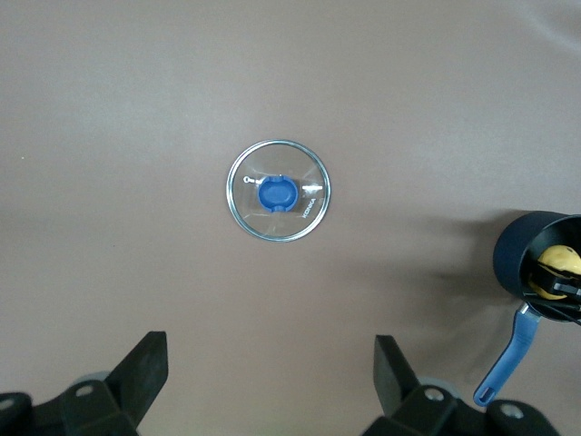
Give me the depth of the lid seen at (304,204).
a) 124cm
b) 60cm
b
I'm checking: the pot seen at (522,255) further than 40cm from the camera?
a) Yes
b) No
a
Say the depth of the spot at (533,119).
a) 121cm
b) 58cm
c) 252cm
d) 525cm
b
How far into the scene is the spot at (100,237), counting from the camera?
a) 114cm
b) 32cm
c) 215cm
d) 60cm
d
What's the range from the camera to the spot at (408,150)?
a) 33cm
b) 18cm
c) 59cm
d) 104cm
c
